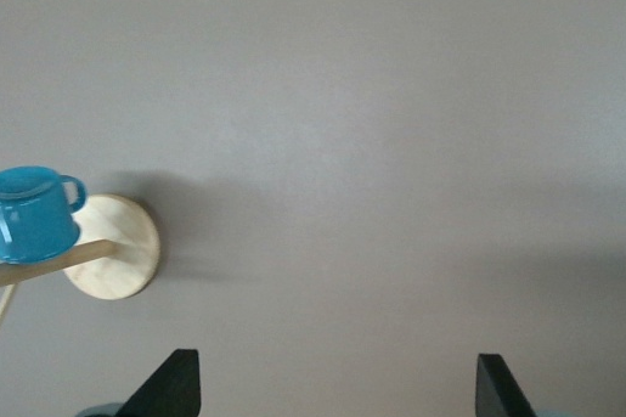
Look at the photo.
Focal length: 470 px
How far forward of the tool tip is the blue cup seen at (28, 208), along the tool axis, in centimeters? Measured along the approach axis, the fingertips are short of the blue cup seen at (28, 208) by 25.6 cm.
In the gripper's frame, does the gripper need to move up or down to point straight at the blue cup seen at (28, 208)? To aim directly at the blue cup seen at (28, 208), the end effector must shift, in its own frame, up.
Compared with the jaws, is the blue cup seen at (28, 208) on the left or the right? The blue cup seen at (28, 208) lies to the gripper's left.
